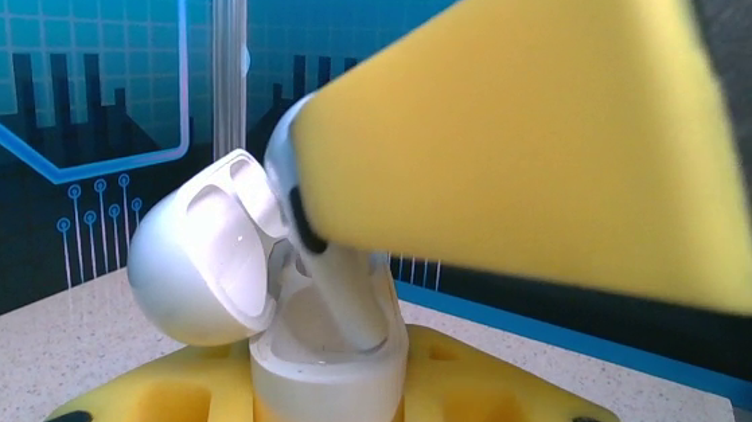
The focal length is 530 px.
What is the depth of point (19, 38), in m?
0.576
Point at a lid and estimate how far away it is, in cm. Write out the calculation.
Position in the image: (202, 247)
Endpoints: (180, 189), (244, 338)
Span in the image = √((244 - 180)² + (338 - 189)²) = 162 px
Real span ≈ 2.0 cm
Distance from the camera = focal length × real span / span in the image = 530 × 2.0 / 162 = 6.5 cm
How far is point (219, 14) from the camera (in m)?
0.802
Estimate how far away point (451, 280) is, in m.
0.701
